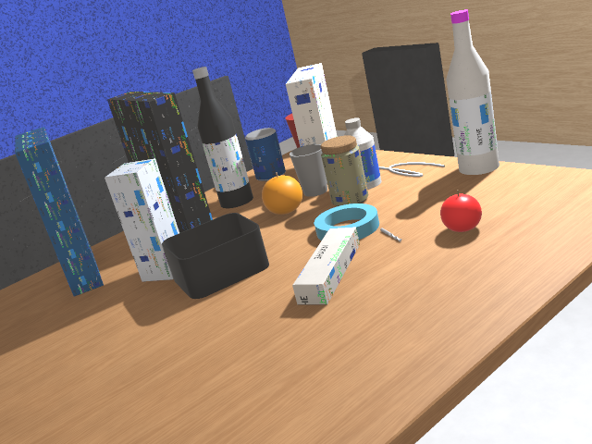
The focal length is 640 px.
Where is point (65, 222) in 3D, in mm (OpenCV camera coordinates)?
(-407, 1, 1109)

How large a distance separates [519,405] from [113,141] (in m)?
1.40

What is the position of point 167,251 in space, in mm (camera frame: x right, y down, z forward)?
(-215, 49, 1062)

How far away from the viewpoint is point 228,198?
1385 mm

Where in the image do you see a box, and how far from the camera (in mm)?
(57, 210), 1098 mm

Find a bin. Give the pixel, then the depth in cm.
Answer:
(218, 260), 103.1 cm

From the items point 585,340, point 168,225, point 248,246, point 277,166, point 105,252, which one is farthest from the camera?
point 585,340

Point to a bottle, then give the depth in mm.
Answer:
[221, 146], 1339 mm

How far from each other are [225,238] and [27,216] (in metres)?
0.68

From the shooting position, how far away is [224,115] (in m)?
1.33

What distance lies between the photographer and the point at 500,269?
2.988ft

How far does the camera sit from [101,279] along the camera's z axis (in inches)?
45.80

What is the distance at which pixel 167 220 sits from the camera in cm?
112.5

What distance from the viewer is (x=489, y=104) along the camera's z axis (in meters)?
1.21

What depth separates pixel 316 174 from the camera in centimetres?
132.1

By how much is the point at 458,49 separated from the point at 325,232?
419 millimetres

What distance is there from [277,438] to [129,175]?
542mm

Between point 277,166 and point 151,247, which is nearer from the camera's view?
point 151,247

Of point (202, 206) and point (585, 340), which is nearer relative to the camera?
point (202, 206)

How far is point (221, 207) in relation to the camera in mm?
1412
